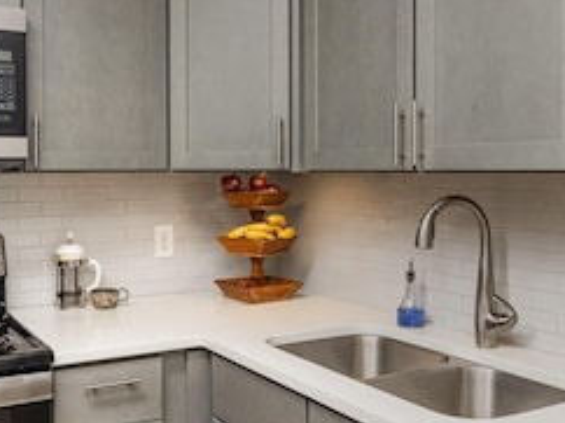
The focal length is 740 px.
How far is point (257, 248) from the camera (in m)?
2.672
